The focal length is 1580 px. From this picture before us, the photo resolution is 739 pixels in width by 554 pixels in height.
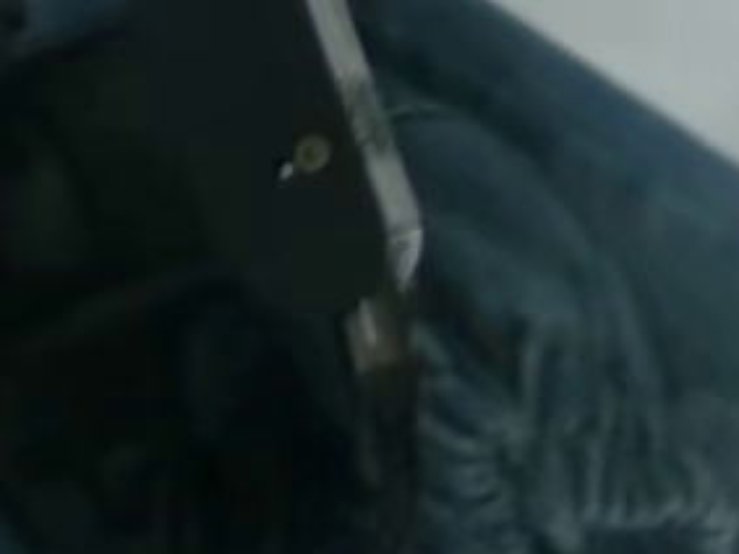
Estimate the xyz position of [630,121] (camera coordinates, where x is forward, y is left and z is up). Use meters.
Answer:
(0.393, -0.065, 0.039)

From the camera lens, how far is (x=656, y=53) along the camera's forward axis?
0.403m

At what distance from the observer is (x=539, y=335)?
1.254 ft

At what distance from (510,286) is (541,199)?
0.078ft

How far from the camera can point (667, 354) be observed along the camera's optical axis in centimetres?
38.0

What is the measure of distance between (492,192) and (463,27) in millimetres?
44

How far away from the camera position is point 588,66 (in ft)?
1.310

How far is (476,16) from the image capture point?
1.330 feet

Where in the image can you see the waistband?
[604, 487]

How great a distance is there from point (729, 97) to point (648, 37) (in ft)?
0.086

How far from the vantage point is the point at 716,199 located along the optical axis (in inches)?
15.20

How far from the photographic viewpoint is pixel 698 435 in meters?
0.375

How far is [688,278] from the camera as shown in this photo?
15.06 inches

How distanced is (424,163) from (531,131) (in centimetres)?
2.8

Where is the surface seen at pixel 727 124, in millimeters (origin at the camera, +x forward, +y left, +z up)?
(394, -89, 38)
